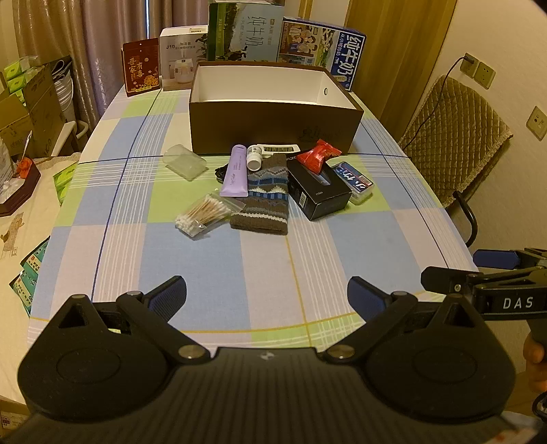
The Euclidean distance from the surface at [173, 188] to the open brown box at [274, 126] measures 219 mm.
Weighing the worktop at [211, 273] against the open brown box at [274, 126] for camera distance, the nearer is the worktop.
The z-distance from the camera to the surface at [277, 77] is 607 mm.
